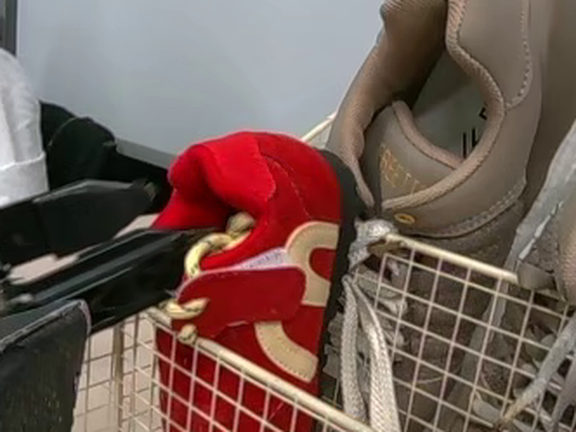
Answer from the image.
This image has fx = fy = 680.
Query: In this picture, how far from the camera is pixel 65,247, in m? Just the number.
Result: 0.249
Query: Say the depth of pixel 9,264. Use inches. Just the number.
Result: 9.2
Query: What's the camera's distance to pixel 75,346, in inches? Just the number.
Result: 3.7
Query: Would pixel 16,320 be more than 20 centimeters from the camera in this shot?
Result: No.
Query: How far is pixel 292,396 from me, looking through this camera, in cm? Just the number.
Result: 22.4
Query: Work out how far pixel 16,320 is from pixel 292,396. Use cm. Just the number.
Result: 15.1
